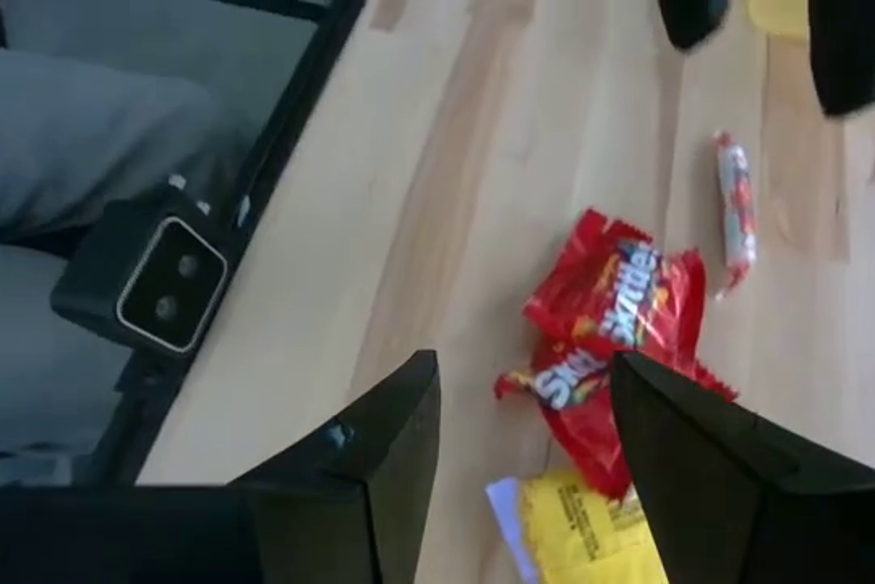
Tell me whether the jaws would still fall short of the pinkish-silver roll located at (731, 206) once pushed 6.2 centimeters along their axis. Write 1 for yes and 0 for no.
1

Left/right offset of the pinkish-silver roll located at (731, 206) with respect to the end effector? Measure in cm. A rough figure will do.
Should be 10 centimeters to the right.

